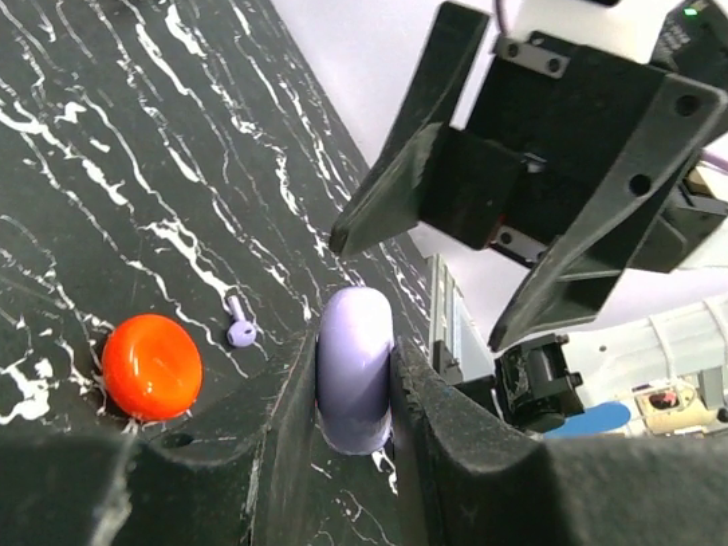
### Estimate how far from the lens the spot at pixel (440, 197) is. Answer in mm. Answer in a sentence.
The camera sees the spot at pixel (440, 197) at a depth of 261 mm.

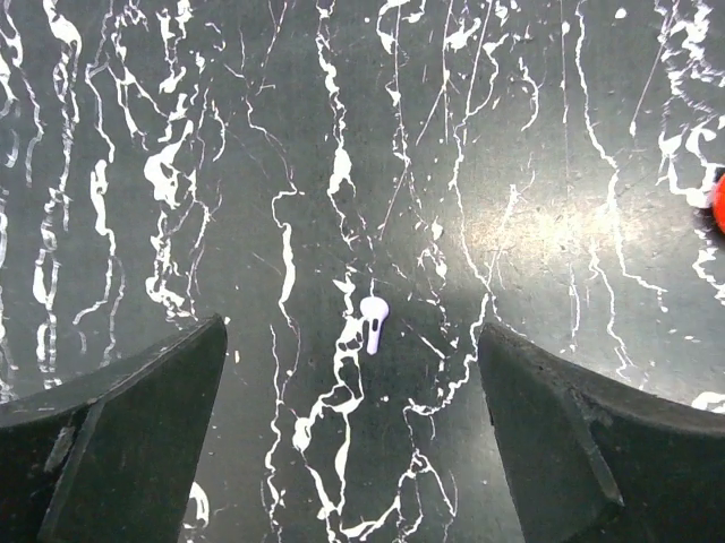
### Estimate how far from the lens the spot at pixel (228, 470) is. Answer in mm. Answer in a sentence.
The camera sees the spot at pixel (228, 470) at a depth of 285 mm.

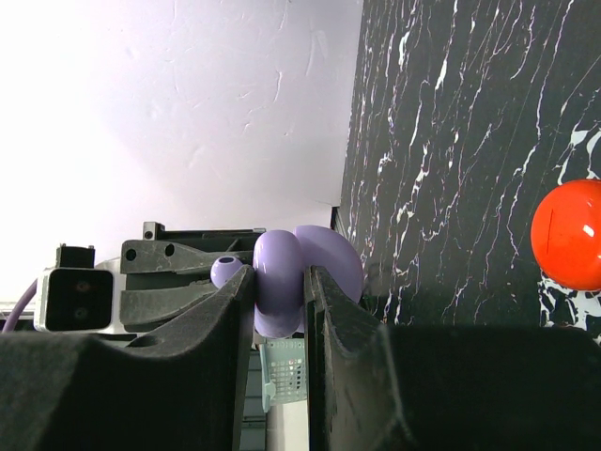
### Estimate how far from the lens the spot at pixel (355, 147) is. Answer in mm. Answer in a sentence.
The camera sees the spot at pixel (355, 147) at a depth of 679 mm.

